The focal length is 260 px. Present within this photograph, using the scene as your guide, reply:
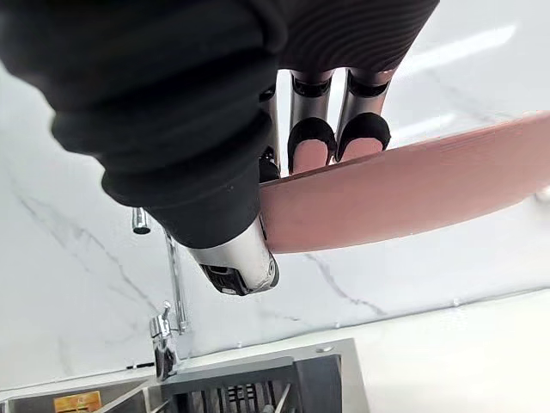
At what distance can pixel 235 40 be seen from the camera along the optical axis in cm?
4.9

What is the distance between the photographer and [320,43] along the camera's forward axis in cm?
6.3

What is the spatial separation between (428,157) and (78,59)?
8.5 centimetres

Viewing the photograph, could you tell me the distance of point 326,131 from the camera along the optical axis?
4.94 inches

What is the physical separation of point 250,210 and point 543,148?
3.49 inches

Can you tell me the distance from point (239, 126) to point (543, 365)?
0.403 metres

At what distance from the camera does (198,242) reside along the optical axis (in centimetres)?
7.4

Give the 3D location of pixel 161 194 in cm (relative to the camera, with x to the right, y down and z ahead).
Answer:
(-2.2, -0.5, 5.3)

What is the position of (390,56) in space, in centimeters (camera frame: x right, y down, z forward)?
(3.5, -4.5, 7.3)

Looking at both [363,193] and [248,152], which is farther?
[363,193]

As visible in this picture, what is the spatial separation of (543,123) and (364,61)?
0.055m

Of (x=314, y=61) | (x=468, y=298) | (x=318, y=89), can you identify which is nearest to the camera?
(x=314, y=61)

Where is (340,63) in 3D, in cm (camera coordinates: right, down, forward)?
(2.0, -4.2, 7.2)

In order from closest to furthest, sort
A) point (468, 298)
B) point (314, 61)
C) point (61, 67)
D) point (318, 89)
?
point (61, 67), point (314, 61), point (318, 89), point (468, 298)

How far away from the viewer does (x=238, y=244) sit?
0.078m

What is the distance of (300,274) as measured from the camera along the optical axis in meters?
0.483

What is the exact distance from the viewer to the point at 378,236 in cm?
9.4

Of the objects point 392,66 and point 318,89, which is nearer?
point 392,66

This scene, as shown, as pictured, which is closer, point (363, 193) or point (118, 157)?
point (118, 157)

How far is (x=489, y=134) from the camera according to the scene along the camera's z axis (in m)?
0.075

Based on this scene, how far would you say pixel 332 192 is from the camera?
81mm

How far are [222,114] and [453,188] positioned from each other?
2.95 inches

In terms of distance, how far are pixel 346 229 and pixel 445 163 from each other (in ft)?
0.114
